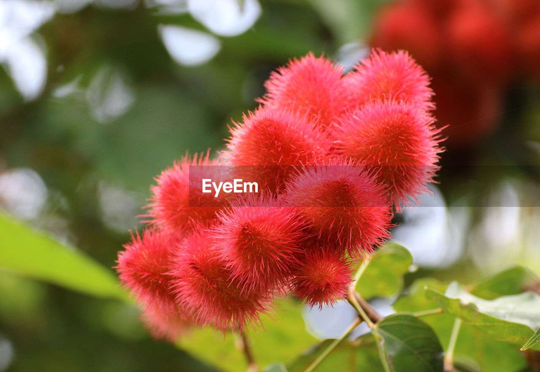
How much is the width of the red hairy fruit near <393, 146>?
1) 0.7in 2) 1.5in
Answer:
2
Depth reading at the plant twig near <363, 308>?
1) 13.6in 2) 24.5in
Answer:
1
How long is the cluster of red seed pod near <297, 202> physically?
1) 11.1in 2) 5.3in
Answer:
2
